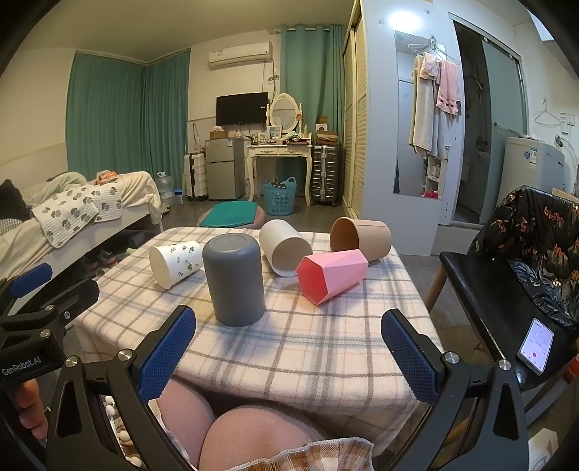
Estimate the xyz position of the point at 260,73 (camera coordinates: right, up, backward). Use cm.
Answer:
(-38.7, 226.2, -233.4)

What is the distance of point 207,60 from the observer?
227.5 cm

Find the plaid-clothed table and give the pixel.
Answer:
(326, 348)

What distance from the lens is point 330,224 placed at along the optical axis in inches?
80.28

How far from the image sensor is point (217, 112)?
2.577m

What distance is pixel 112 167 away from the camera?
92.88 inches

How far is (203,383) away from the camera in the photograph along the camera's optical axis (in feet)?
0.630

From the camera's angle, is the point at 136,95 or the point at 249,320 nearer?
the point at 249,320

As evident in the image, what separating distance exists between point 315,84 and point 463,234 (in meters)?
2.406

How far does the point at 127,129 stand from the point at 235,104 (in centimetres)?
181.6

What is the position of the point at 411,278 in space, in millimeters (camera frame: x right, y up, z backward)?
(752, -217, -1218)

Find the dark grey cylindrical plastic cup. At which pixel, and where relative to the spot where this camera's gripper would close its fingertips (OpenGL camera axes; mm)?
(234,279), offset (-61, -2, -105)

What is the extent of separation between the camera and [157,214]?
1604 millimetres

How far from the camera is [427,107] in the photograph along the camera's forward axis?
0.986 meters

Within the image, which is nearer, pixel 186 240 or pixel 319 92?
pixel 186 240

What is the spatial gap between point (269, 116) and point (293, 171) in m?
0.809

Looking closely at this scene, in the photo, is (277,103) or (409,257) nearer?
(409,257)

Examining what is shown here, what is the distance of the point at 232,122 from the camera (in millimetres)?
2628

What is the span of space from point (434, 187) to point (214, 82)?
9.963ft
